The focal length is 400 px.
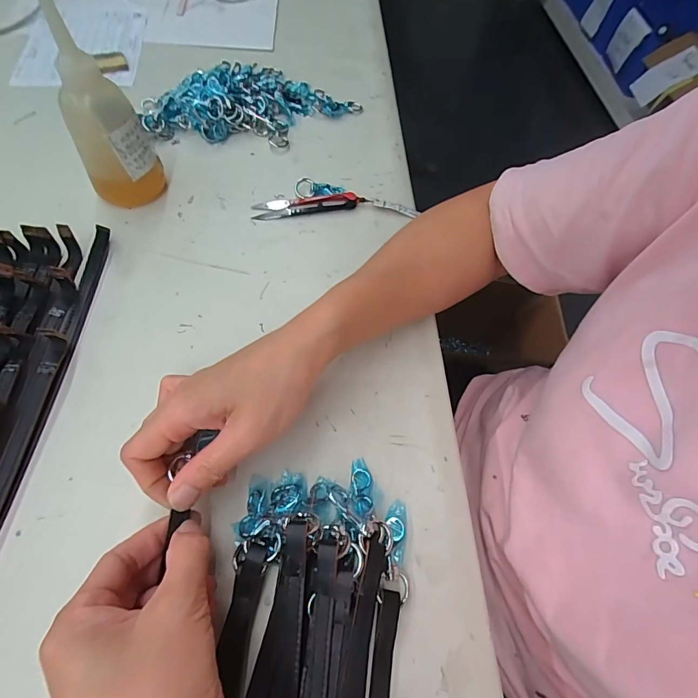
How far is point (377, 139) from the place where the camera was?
476 mm

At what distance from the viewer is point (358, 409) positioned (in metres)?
0.307

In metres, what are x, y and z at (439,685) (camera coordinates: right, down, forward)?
(0.051, 0.190, 0.226)

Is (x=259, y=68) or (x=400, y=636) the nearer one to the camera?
(x=400, y=636)

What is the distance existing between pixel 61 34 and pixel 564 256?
1.323 feet

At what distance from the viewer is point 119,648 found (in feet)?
0.541

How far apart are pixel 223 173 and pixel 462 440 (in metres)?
0.379

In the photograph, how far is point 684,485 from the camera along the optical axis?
8.09 inches

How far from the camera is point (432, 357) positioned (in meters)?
0.332

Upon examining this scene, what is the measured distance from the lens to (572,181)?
10.81 inches

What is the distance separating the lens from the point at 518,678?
318 mm

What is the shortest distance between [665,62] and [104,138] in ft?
7.608

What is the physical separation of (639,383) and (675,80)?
219.5 centimetres

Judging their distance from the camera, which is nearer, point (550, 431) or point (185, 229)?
point (550, 431)

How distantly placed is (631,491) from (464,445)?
187 millimetres

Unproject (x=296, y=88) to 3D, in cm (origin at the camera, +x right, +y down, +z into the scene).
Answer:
(-6.5, -32.1, 49.5)

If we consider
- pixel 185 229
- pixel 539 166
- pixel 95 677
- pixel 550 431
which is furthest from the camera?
pixel 185 229

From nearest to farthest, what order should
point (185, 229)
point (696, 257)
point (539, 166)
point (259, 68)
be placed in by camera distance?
point (696, 257), point (539, 166), point (185, 229), point (259, 68)

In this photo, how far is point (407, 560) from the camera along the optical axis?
0.838ft

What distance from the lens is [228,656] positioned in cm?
23.4

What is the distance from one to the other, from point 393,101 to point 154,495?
0.517m

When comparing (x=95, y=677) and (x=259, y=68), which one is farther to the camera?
(x=259, y=68)

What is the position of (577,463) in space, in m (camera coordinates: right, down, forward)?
(0.146, 0.073, 0.256)
